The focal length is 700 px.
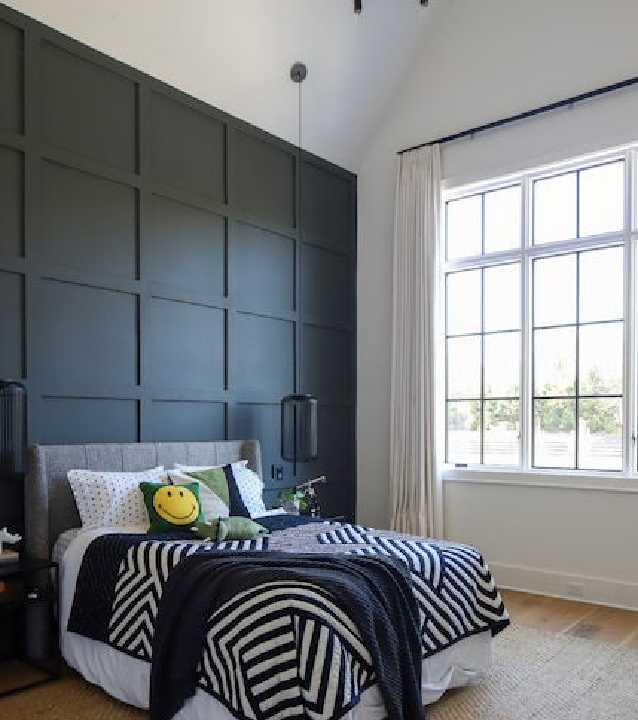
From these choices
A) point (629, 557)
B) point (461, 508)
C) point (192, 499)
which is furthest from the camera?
point (461, 508)

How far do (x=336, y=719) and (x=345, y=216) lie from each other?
4223mm

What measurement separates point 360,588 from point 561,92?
3699mm

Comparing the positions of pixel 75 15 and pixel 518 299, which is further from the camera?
pixel 518 299

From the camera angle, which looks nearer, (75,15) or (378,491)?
(75,15)

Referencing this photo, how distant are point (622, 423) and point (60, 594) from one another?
342 centimetres

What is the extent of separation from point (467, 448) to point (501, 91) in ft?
8.60

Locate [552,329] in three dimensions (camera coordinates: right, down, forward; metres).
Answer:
(1.62, -0.21, 4.84)

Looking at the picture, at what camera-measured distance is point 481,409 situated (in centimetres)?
520

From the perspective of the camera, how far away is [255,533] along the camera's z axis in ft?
11.3

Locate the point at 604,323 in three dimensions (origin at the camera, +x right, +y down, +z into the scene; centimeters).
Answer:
(189, -24, 459)

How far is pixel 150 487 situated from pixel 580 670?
7.33 ft

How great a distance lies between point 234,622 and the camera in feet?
8.04

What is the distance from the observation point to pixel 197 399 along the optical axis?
4.53 m

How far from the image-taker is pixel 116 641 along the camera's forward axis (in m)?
2.95

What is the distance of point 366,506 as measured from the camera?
225 inches

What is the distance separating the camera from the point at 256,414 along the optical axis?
16.3 ft

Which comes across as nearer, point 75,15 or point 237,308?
point 75,15

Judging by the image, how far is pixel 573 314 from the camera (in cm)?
473

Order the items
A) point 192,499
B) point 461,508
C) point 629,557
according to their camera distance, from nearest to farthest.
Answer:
point 192,499 < point 629,557 < point 461,508

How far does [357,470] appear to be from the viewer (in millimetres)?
5803

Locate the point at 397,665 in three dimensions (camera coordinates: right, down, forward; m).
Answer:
(0.29, 1.12, 2.63)

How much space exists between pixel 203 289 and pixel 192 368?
0.52 meters
